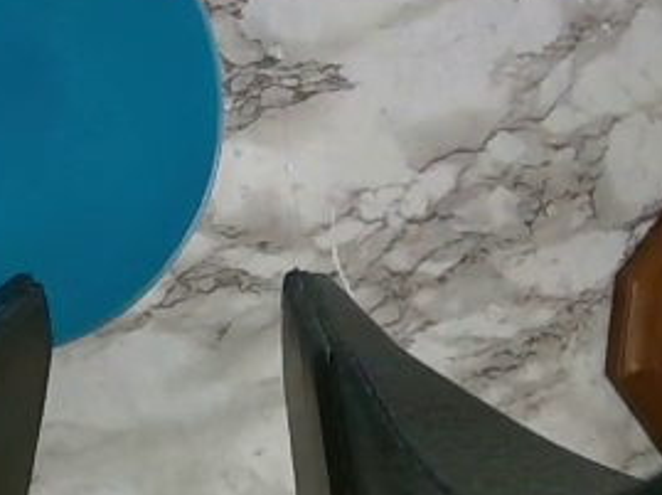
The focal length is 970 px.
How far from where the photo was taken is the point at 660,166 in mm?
487

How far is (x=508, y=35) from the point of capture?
43.7 centimetres

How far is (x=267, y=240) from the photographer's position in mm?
366

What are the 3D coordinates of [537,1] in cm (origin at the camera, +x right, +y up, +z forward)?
(9.3, 11.3, 44.7)

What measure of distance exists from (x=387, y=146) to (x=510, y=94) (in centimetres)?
7.3

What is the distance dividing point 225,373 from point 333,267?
61 mm

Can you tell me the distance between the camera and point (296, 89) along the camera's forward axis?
0.375 meters

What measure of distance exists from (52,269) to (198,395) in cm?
16.9

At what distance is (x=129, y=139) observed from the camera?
0.187 m

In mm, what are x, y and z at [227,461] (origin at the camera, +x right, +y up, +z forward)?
(-38, -77, 354)

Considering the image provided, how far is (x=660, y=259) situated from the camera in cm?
46.7

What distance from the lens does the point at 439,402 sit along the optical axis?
9.6 cm

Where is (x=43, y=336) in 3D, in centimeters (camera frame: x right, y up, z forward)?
(-4.1, -1.3, 13.6)

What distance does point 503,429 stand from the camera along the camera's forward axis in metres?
0.089

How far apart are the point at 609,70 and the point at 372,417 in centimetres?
41.2

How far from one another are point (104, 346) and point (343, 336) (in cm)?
23.1

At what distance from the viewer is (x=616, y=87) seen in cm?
47.3

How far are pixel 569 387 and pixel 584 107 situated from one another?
0.420 ft
